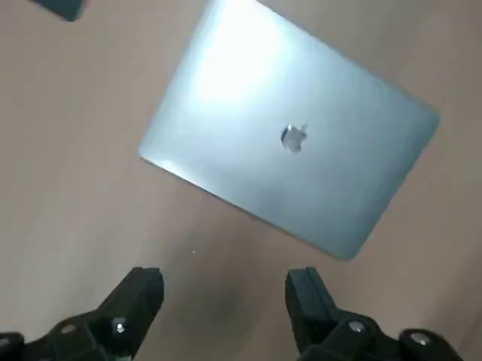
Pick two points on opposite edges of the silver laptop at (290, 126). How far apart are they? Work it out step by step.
True size ~ 30.3 cm
Edges: (178, 69), (401, 183)
Apparent size = sqrt((401 - 178)**2 + (183 - 69)**2) = 250 px
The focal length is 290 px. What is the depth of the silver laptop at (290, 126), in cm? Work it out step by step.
Depth = focal length * true size / apparent size = 290 * 30.3 / 250 = 35.1 cm
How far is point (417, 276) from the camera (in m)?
0.40
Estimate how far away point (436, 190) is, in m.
0.37
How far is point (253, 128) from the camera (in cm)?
34.2
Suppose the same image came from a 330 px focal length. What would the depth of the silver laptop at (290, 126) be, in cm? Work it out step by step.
Depth = focal length * true size / apparent size = 330 * 30.3 / 250 = 40.0 cm
